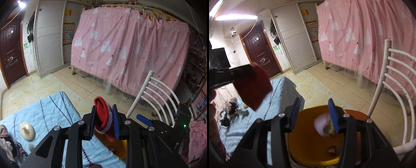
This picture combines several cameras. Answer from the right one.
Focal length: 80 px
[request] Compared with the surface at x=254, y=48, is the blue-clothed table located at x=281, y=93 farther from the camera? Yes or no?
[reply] No
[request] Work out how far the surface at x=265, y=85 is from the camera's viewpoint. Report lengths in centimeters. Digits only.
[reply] 11.5
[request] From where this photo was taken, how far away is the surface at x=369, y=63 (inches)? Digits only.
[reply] 31.2
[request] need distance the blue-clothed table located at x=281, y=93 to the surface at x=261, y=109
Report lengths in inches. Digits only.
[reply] 3.6
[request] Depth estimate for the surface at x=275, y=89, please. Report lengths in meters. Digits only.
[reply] 0.282
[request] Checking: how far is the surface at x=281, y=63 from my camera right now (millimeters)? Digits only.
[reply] 2466
